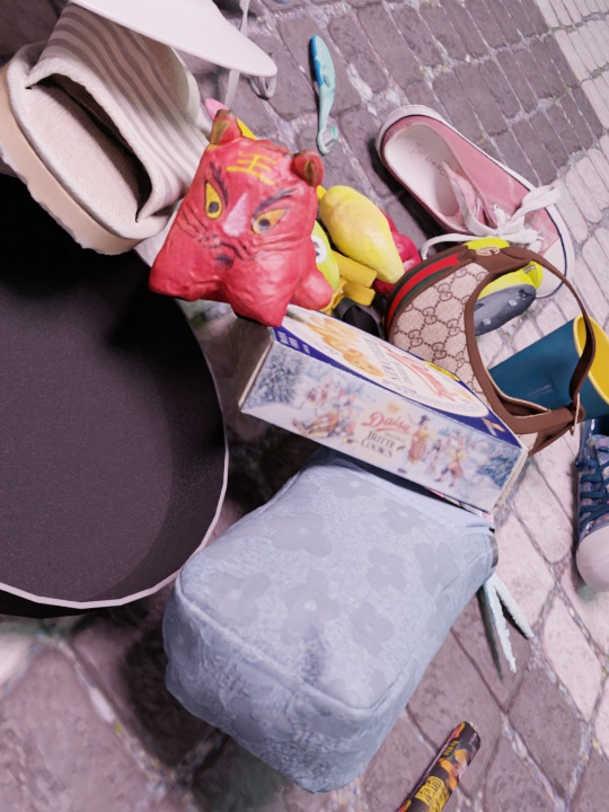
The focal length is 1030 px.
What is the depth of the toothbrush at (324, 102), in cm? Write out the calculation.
Edges: (320, 36), (328, 153)
Real size across the view ≈ 9.5 cm
Size in the image = √((328 − 320)² + (153 − 36)²) = 117 px
Depth = focal length × real size ÷ size in the image = 1030 × 9.5 ÷ 117 = 83.6 cm
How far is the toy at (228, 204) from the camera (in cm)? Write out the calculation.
Edges: (313, 150), (242, 318)
Real size across the view ≈ 9.4 cm
Size in the image = √((313 − 242)² + (318 − 150)²) = 182 px
Depth = focal length × real size ÷ size in the image = 1030 × 9.4 ÷ 182 = 53.2 cm
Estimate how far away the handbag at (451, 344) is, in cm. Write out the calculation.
Edges: (403, 276), (584, 418)
Real size across the view ≈ 15.8 cm
Size in the image = √((584 − 403)² + (418 − 276)²) = 230 px
Depth = focal length × real size ÷ size in the image = 1030 × 15.8 ÷ 230 = 70.8 cm
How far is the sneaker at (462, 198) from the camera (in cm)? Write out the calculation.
Edges: (375, 143), (572, 266)
Real size across the view ≈ 20.2 cm
Size in the image = √((572 − 375)² + (266 − 143)²) = 232 px
Depth = focal length × real size ÷ size in the image = 1030 × 20.2 ÷ 232 = 89.7 cm
